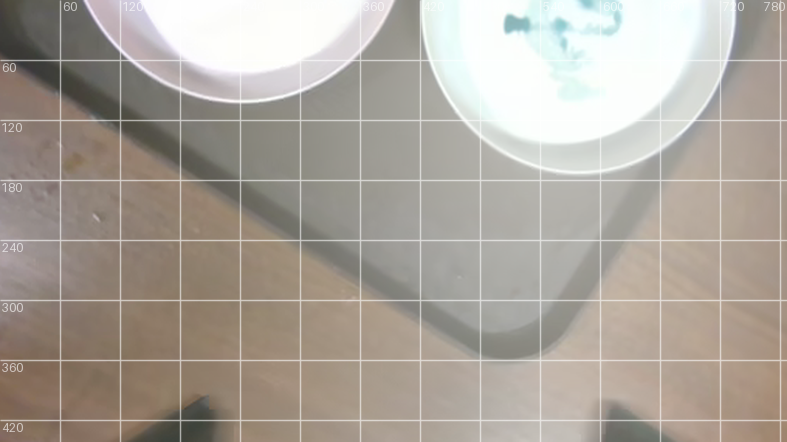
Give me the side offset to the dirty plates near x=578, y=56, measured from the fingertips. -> Best guess: 4.3in to the right.
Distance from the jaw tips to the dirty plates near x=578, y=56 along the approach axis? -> Close to 10.3in.
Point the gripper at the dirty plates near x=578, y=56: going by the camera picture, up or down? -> That's a move up.
